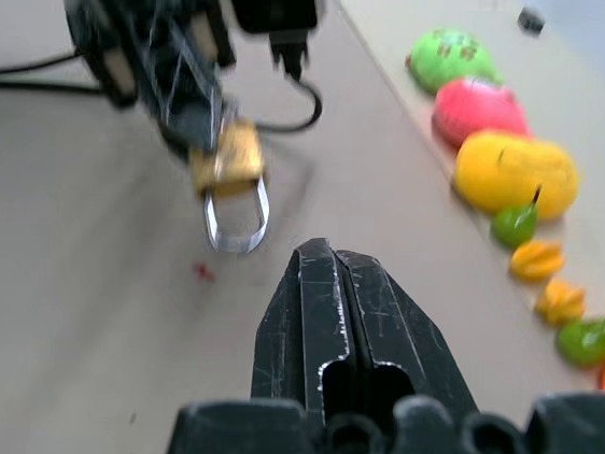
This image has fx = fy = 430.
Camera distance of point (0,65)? Close to 311 millimeters.
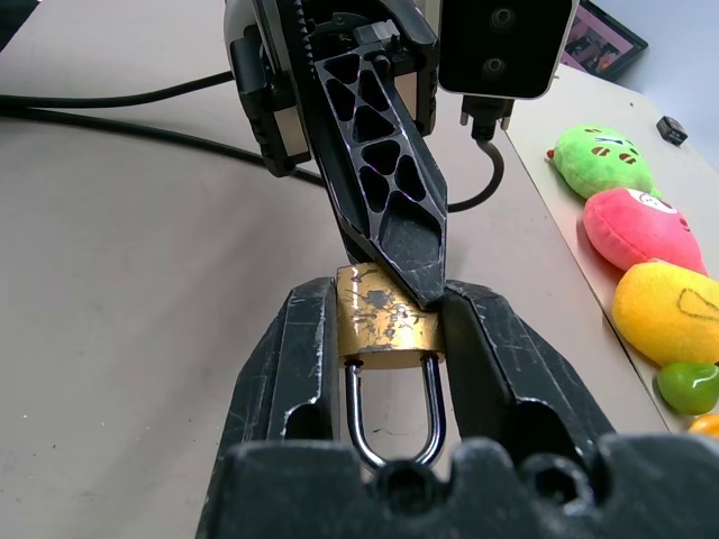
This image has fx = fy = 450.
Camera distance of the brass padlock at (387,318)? Close to 94 millimeters.
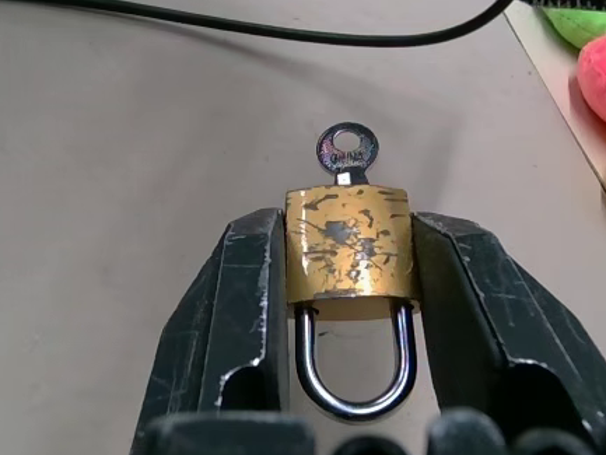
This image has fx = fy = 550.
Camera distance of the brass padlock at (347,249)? Close to 98 millimeters.
